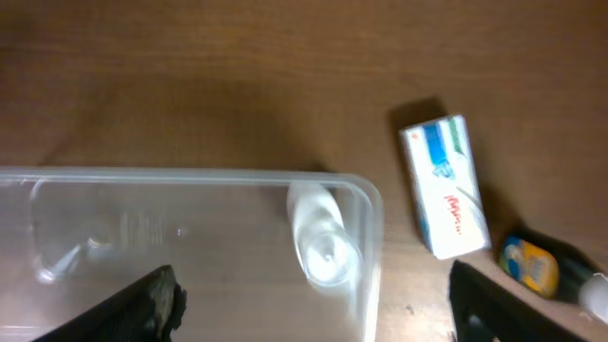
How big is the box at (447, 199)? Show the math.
Physical size ≈ 12.5 cm
Edge pixels: (431, 122), (459, 255)
Apparent size = √((459 - 431)² + (255 - 122)²) = 136 px
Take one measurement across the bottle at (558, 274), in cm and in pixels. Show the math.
Physical size ≈ 4.8 cm
Edge pixels: (548, 299), (571, 246)
Apparent size = √((571 - 548)² + (299 - 246)²) = 58 px
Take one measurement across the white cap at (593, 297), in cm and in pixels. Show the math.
Physical size ≈ 2.6 cm
Edge pixels: (593, 275), (593, 313)
Apparent size = 313 - 275 = 38 px
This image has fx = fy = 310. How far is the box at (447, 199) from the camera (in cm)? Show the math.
Distance = focal length · physical size / apparent size = 310 · 12.5 / 136 = 28.5 cm
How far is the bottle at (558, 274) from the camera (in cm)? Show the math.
Distance = focal length · physical size / apparent size = 310 · 4.8 / 58 = 25.7 cm
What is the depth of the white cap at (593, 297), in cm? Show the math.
Distance = focal length · physical size / apparent size = 310 · 2.6 / 38 = 21.2 cm
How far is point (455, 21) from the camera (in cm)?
28.2
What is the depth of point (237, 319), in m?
0.309
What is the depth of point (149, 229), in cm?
29.5
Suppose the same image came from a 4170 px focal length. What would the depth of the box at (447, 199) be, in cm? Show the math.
Distance = focal length · physical size / apparent size = 4170 · 12.5 / 136 = 383.3 cm
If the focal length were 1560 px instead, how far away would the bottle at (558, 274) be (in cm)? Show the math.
Distance = focal length · physical size / apparent size = 1560 · 4.8 / 58 = 129.1 cm
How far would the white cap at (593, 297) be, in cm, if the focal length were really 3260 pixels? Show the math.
Distance = focal length · physical size / apparent size = 3260 · 2.6 / 38 = 223.1 cm
